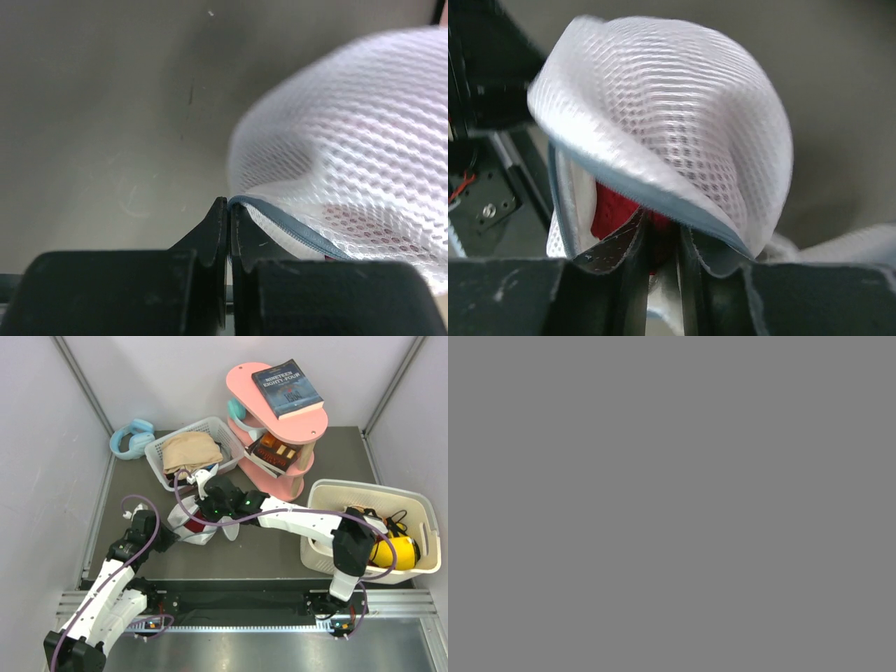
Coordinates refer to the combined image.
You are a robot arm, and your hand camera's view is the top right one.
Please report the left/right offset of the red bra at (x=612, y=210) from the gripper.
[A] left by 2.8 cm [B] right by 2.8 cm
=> A
